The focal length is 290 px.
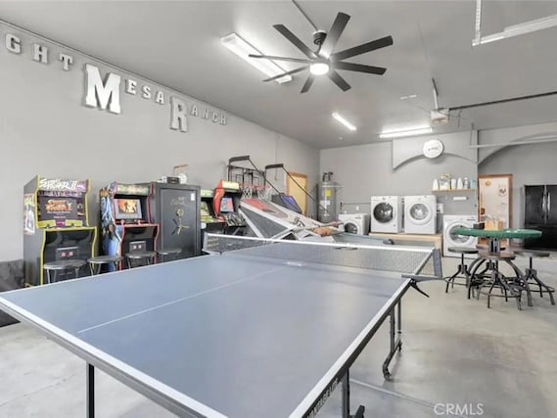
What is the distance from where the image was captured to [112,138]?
4.65 m

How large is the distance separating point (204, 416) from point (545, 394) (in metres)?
2.69

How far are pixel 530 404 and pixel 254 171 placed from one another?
6.52 meters

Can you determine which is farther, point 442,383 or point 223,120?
point 223,120

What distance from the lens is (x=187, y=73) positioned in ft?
16.1

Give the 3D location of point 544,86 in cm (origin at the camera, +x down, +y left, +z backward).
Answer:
(-222, -483, -529)

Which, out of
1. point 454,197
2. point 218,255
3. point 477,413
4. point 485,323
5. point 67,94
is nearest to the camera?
point 477,413

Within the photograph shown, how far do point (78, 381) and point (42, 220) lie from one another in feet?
7.08

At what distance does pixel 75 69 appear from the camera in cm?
422

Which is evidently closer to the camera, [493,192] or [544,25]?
[544,25]

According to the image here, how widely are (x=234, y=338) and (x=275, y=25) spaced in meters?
2.93

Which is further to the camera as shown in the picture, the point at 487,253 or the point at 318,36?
the point at 487,253

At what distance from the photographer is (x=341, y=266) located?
223 centimetres

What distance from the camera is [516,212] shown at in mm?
8849

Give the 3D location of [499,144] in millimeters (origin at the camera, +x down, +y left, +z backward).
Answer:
(-1791, -6142, -8105)

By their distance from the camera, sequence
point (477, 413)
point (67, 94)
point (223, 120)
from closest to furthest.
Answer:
point (477, 413), point (67, 94), point (223, 120)

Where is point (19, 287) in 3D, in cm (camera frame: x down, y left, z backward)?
(94, 310, -357)

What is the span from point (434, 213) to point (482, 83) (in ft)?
13.4

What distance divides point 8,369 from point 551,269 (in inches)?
350

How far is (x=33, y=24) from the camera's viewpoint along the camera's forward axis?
362cm

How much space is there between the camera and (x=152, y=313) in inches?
50.7

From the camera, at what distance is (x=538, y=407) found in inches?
77.7

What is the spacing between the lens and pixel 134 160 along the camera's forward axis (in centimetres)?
497
